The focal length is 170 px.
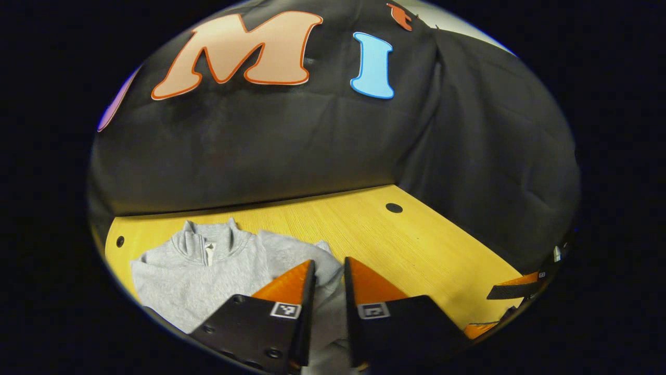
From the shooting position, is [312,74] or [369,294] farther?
[312,74]

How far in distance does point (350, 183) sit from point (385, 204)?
120 millimetres

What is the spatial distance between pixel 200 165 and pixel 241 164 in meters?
0.095

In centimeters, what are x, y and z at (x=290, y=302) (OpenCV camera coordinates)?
(-2.4, 7.2, 7.4)

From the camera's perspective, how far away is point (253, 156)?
1.014 feet

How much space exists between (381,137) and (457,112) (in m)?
0.348

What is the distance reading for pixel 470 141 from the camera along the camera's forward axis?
40.1 cm

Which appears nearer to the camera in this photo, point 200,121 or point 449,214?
point 200,121

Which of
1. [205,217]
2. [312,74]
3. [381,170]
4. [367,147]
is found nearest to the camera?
[312,74]

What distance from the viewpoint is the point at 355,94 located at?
33.1 cm

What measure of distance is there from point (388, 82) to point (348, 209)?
412mm

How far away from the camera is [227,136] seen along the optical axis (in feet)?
0.858

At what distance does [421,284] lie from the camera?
210mm

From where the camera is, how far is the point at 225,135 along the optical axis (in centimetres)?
25.7

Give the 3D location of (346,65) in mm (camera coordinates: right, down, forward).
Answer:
(31, -332, 278)

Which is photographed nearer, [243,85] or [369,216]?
[243,85]

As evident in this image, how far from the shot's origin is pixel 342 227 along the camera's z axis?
34.4 cm

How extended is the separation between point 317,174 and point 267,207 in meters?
0.150

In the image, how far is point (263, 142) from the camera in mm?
304

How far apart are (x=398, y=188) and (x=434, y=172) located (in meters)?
0.174

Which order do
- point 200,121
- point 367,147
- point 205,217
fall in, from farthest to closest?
point 367,147 → point 205,217 → point 200,121

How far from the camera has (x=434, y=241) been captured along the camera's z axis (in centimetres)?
31.1

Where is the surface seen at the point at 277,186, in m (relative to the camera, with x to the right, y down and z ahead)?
(-0.128, -0.015, 0.370)
